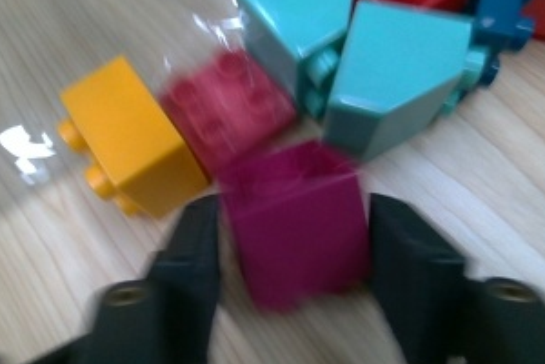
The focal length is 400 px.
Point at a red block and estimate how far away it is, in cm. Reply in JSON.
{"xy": [226, 106], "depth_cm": 11.7}
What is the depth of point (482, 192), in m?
0.116
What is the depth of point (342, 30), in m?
0.099
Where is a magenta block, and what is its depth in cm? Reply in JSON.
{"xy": [293, 204], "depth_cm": 8.3}
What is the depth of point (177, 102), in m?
0.116
